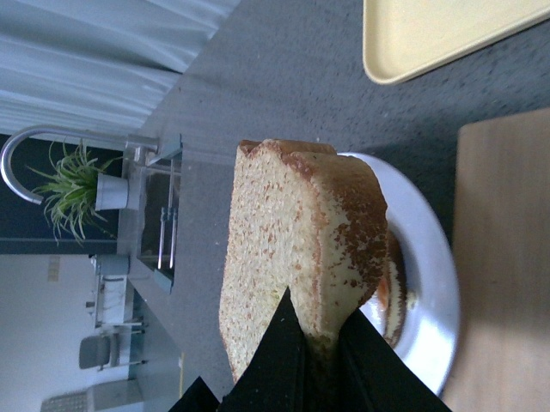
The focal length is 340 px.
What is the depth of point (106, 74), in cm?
88.7
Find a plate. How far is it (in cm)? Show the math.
Position in the image: (430, 275)
Opposite edges: (383, 160), (445, 382)
Size in the image = sqrt((445 - 383)^2 + (382 - 160)^2) = 230 px
True size ≈ 13.1 cm
Depth = focal length * true size / size in the image = 340 * 13.1 / 230 = 19.4 cm
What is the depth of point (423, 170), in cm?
23.0
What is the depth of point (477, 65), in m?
0.203
